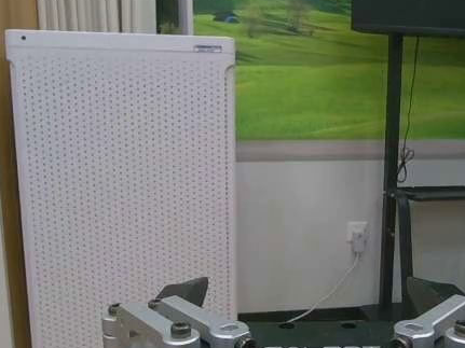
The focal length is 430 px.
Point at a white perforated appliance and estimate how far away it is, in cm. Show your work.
Position in the image: (124, 216)
Opposite edges: (22, 219), (235, 217)
Size in pixels = √((235 − 22)² + (219 − 217)²) = 213 px
Actual size ≈ 55.5 cm
Depth = focal length × actual size ÷ size in pixels = 430 × 55.5 ÷ 213 = 112.0 cm
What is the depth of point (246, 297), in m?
1.770
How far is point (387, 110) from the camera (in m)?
1.614
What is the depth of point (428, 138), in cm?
178.1
